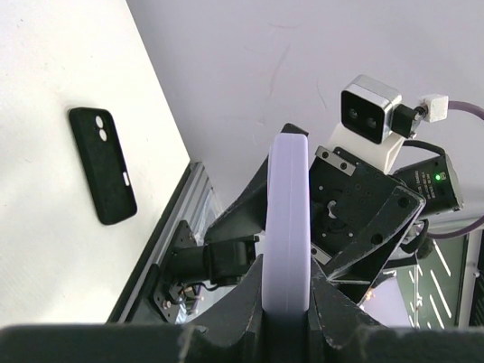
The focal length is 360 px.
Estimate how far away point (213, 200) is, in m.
0.875
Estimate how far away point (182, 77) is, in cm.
71.8
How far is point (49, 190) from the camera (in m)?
0.371
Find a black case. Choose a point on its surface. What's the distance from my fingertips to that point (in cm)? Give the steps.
Where the fingertips would meet: at (287, 260), depth ≈ 14.9 cm
Black case: at (101, 155), depth ≈ 45.9 cm
Ahead = object depth - fingertip depth = 45.9 - 14.9 = 31.0 cm
Right of the fingertips ≈ -24.6 cm
Down from the fingertips ≈ -10.0 cm
Distance = sqrt(ahead^2 + right^2 + down^2) = sqrt(31.0^2 + (-24.6)^2 + (-10.0)^2) = 40.8 cm
